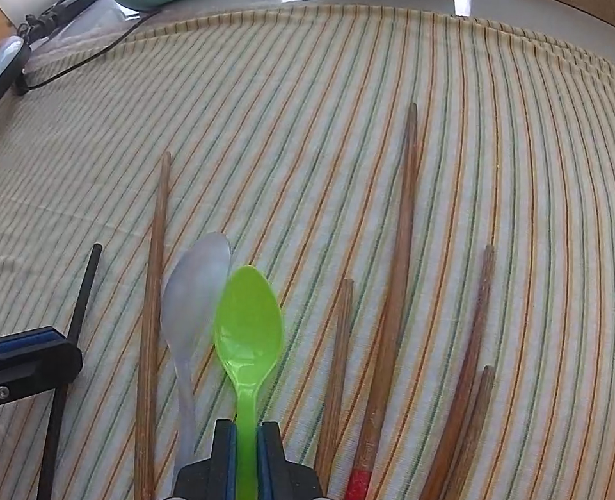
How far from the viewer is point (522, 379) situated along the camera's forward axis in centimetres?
12.3

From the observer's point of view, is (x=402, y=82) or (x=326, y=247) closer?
(x=326, y=247)

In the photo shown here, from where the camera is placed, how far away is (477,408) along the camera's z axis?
4.58 inches

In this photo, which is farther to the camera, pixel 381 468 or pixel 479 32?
pixel 479 32

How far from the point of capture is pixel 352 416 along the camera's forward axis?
0.403 ft

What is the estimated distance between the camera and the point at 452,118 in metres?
0.190

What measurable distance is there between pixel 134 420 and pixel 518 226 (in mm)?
177

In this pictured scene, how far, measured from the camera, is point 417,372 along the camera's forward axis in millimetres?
129

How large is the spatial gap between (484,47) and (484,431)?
0.779ft

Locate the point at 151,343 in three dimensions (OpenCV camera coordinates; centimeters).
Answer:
(-6.0, 3.5, 14.0)

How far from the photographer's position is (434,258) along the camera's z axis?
151 mm

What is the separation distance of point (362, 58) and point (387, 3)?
107 mm

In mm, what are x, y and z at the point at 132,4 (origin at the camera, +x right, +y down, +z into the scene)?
(-156, -259, 314)

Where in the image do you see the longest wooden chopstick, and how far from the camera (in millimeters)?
[399,240], 153 millimeters

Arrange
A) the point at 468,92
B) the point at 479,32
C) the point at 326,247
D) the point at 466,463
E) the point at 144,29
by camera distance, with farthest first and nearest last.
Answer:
the point at 144,29
the point at 479,32
the point at 468,92
the point at 326,247
the point at 466,463

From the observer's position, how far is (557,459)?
106 millimetres

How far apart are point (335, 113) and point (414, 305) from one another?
11.1 centimetres

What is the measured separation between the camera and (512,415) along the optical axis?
0.117 metres
